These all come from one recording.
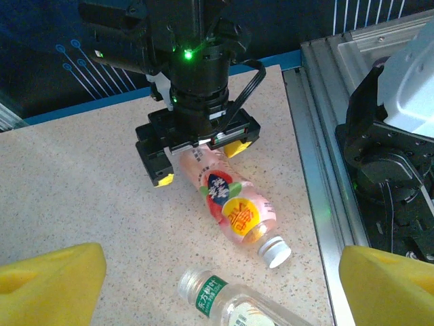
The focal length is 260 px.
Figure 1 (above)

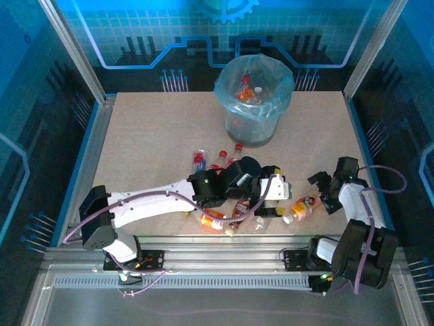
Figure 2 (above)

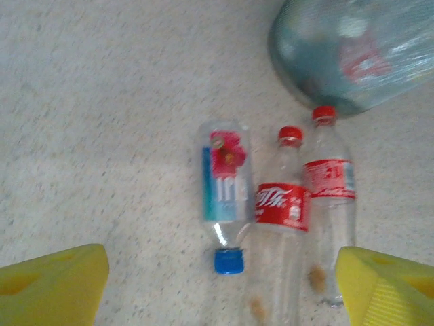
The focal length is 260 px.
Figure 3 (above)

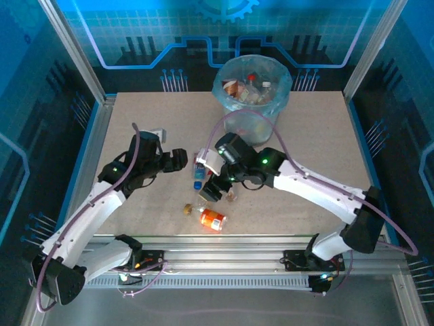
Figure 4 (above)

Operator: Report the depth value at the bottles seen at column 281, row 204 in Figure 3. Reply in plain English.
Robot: Roughly 10.9 inches.
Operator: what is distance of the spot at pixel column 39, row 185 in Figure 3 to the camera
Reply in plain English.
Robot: The depth is 10.3 inches.
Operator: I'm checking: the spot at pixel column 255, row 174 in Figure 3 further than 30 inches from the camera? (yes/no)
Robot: no
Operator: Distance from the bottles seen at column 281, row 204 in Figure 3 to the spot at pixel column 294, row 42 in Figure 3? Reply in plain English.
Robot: The distance is about 8.7 inches.
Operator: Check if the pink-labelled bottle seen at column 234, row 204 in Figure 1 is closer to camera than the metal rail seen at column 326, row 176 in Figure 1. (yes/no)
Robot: yes
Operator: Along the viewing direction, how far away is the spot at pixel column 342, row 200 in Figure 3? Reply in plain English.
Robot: The camera is 11.8 inches from the spot at pixel column 342, row 200 in Figure 3.
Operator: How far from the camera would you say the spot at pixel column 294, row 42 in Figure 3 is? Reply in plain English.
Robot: Its depth is about 13.9 inches.
